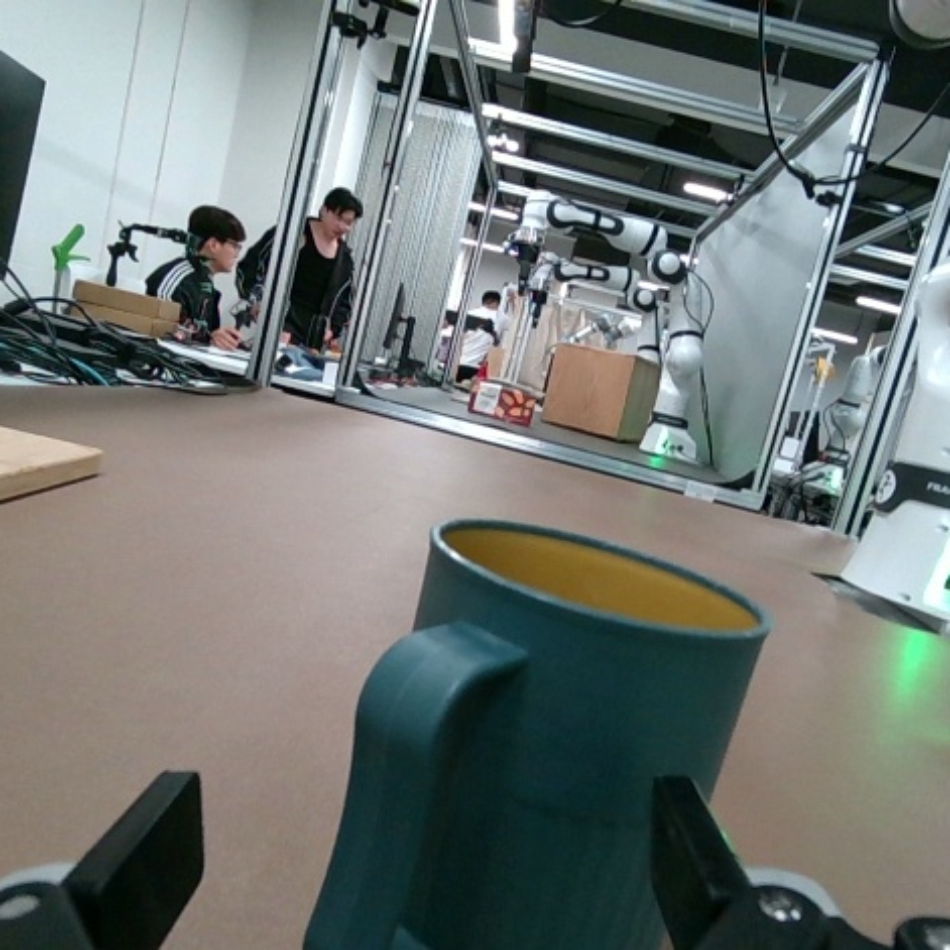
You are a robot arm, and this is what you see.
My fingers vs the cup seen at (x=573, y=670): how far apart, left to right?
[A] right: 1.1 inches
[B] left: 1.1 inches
A
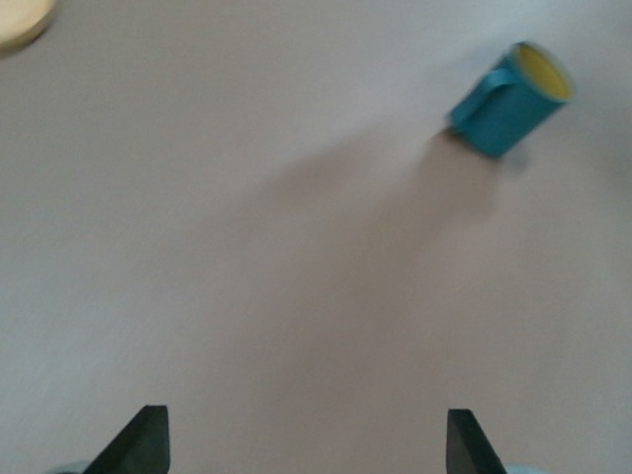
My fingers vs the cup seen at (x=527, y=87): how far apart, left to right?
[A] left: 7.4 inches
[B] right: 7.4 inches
B
